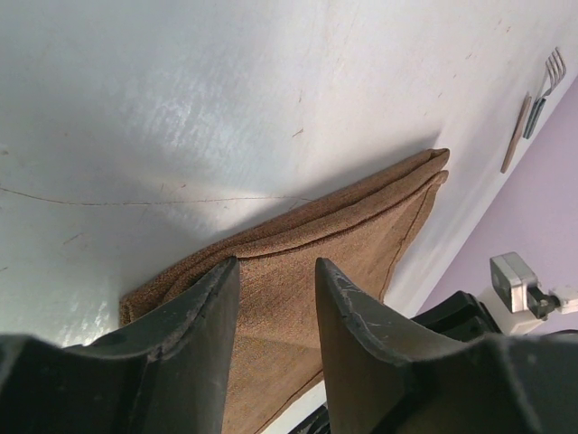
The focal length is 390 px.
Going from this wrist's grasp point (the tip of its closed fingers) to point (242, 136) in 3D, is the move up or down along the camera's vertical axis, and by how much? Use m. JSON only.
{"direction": "up", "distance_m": 0.044}

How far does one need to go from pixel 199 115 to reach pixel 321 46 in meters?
0.05

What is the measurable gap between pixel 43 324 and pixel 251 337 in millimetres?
113

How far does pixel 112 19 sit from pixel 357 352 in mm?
79

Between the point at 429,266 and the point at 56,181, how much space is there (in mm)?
598

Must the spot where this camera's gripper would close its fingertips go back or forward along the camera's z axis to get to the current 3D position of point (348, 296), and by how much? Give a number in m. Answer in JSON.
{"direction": "back", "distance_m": 0.048}

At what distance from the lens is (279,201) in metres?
0.16

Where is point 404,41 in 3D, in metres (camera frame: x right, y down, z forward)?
(0.049, -0.075, 0.167)

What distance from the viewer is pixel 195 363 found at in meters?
0.08

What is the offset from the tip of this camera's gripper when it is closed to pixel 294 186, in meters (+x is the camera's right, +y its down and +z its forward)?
(0.009, -0.031, 0.014)

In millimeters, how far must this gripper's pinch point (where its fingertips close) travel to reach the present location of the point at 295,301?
64

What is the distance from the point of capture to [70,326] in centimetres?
10.9

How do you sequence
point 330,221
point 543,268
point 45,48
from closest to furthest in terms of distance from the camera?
point 45,48, point 330,221, point 543,268

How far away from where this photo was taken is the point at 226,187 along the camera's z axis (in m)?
0.13

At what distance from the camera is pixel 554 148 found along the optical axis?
0.77m

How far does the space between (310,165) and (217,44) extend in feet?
0.25

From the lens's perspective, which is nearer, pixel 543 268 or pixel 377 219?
pixel 377 219

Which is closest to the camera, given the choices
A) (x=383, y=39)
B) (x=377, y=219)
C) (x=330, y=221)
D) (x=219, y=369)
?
(x=219, y=369)

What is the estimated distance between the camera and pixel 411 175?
241 mm

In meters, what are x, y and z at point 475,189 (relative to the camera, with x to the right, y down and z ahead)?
(0.252, -0.037, 0.532)

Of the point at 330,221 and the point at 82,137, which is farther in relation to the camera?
the point at 330,221

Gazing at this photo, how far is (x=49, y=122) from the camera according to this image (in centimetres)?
7.5

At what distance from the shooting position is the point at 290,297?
20.0 centimetres

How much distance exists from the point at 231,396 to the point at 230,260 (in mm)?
131

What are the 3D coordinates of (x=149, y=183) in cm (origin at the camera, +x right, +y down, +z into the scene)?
(-3.8, -0.9, 10.3)

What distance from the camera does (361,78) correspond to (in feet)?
0.52

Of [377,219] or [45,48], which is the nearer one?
[45,48]
